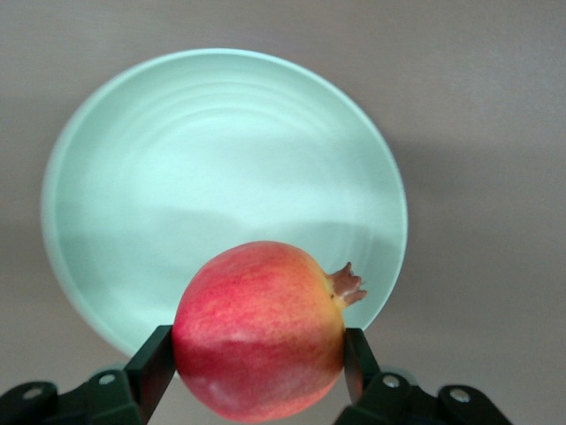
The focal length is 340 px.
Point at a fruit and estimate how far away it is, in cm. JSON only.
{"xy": [261, 328], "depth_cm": 12.6}
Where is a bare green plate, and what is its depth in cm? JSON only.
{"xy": [222, 159], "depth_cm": 22.4}
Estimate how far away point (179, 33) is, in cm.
20.4
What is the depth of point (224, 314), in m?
0.128
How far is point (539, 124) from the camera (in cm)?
22.4
